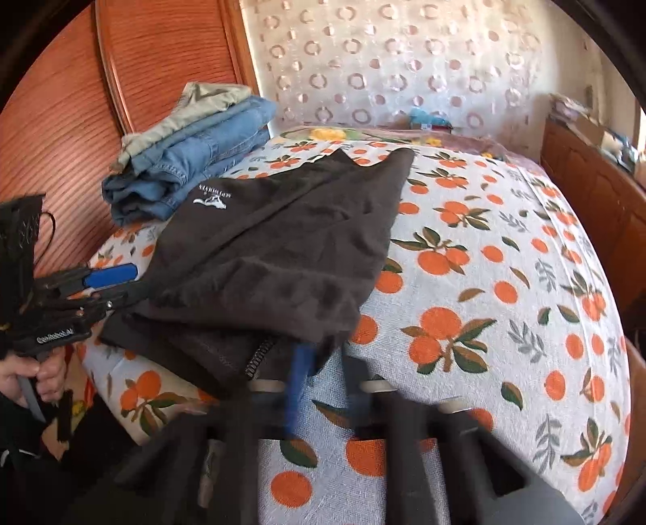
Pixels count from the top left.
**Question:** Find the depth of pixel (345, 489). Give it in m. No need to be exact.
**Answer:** 0.09

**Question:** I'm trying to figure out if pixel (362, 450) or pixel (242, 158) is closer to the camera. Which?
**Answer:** pixel (362, 450)

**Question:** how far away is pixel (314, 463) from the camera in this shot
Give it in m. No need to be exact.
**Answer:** 0.10

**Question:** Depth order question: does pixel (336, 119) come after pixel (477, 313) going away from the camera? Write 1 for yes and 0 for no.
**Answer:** 1

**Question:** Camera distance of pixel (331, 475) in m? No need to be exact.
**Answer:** 0.09

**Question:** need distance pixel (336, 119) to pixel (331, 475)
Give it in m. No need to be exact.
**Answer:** 2.19

